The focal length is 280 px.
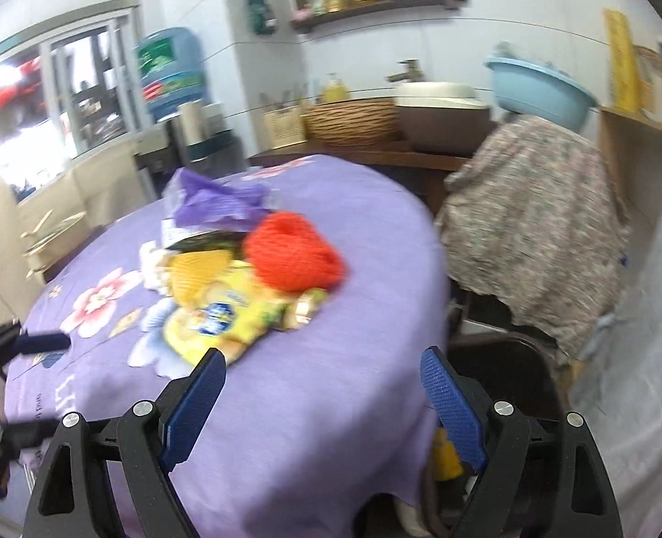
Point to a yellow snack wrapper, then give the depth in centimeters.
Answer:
[226,317], 23.2 centimeters

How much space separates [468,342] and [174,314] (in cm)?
39.7

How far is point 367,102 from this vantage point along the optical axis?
2.340 ft

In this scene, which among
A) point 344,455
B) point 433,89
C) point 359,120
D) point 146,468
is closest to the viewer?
point 146,468

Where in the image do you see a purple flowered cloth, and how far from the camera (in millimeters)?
(323, 414), 168 millimeters

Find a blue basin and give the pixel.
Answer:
[539,88]

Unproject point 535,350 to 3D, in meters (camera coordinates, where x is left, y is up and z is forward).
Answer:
(-0.311, -0.121, 0.333)

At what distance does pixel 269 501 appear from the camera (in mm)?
125

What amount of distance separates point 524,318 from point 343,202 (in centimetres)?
65.9

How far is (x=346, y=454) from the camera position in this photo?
6.25 inches

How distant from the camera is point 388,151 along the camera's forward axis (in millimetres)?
699

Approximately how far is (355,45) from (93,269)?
1224mm

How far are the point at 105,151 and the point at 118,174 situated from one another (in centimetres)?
13.1

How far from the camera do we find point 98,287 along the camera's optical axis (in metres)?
0.35

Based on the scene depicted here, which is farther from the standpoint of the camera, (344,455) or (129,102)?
(129,102)

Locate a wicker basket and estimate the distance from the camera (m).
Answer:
(350, 117), 0.740 m

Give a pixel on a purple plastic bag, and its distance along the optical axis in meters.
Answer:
(217,200), 0.314 meters

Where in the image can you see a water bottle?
(169, 74)

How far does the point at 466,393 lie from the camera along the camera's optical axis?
0.255ft

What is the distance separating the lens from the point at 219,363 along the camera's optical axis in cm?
10.3

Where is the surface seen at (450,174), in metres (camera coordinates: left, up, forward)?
(-0.304, 0.241, 0.648)

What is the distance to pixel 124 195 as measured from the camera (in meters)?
1.00

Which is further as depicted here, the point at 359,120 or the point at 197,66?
the point at 197,66
